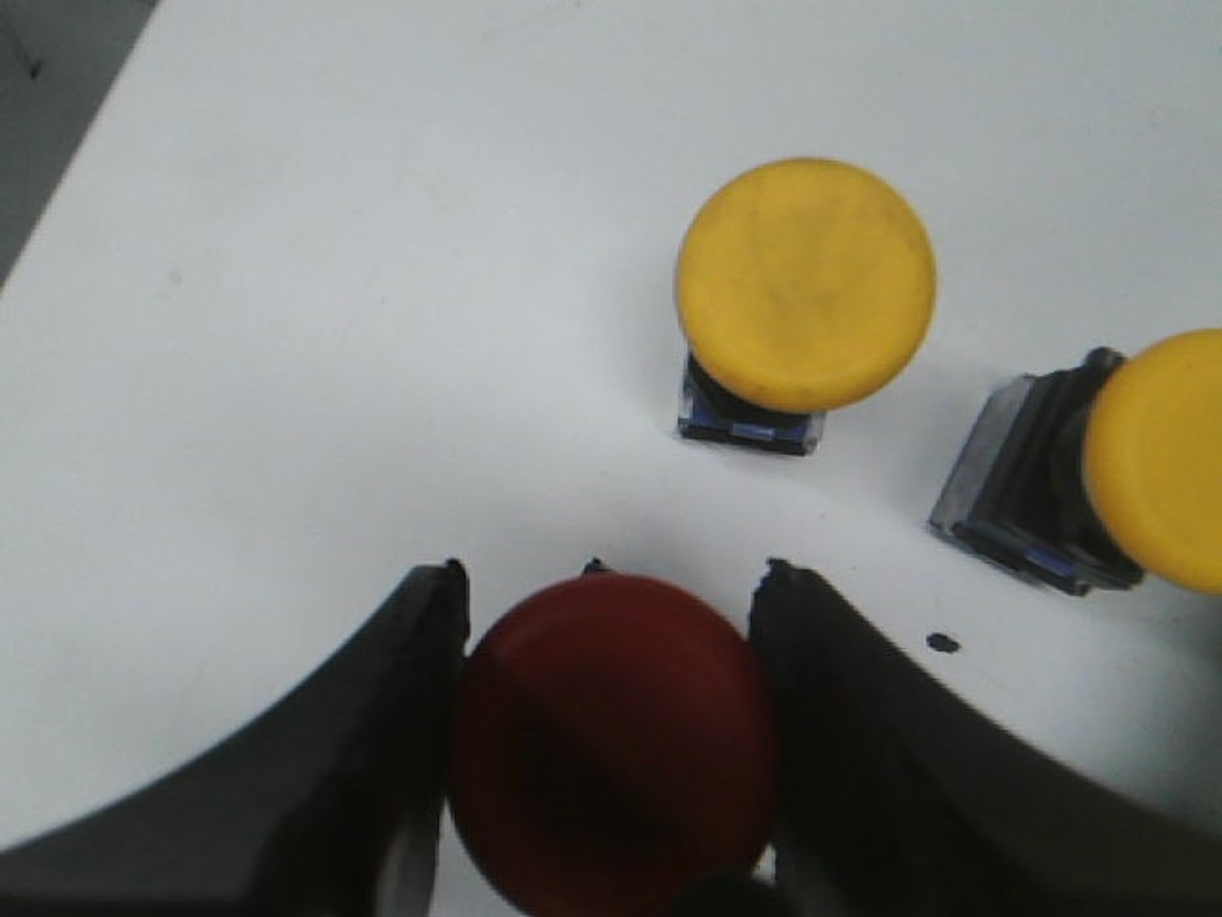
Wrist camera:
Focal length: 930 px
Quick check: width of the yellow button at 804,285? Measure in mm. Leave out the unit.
38

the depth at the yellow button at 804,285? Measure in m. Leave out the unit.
0.137

